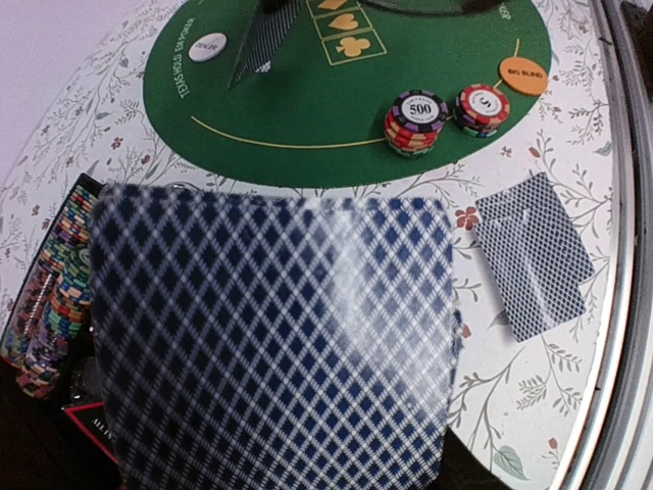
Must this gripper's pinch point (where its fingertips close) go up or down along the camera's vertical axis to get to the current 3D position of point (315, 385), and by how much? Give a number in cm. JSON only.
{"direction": "up", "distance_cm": 2.8}

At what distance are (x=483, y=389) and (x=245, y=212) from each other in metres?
0.203

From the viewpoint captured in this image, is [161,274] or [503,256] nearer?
[161,274]

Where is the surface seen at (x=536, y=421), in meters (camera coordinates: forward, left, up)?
(0.175, -0.137, -0.116)

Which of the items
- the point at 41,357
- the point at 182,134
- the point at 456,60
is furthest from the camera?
the point at 182,134

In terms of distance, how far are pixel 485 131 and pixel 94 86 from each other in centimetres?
48.2

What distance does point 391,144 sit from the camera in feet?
0.801

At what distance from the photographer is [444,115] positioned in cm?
22.4

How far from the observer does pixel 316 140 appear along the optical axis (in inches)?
10.65

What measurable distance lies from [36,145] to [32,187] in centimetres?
8.2

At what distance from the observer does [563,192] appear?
0.221 meters

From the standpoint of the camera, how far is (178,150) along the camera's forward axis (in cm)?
29.6

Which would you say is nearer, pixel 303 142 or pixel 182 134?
pixel 303 142

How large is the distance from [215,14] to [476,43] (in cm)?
31.9

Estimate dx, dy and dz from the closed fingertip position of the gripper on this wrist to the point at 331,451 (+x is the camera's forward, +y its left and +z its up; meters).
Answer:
(-0.039, -0.001, 0.014)

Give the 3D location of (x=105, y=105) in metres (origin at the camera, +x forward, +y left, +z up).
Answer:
(0.354, 0.272, 0.168)

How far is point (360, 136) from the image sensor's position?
10.42 inches

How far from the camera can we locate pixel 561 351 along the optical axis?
186 millimetres

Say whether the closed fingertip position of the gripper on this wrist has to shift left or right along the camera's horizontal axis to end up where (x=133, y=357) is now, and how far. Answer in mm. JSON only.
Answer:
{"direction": "left", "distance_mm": 30}

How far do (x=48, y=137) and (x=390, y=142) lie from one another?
455 millimetres

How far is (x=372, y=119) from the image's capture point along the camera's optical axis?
0.880 feet

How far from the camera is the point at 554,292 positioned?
196 millimetres

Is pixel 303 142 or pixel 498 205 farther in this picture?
pixel 303 142

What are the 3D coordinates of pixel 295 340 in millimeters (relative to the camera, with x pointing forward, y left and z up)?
(53, 4, -16)

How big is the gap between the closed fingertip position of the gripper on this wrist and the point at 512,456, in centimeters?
16.7

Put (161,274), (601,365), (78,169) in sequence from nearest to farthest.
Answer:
(161,274) → (601,365) → (78,169)

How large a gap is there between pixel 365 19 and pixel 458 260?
0.879 feet
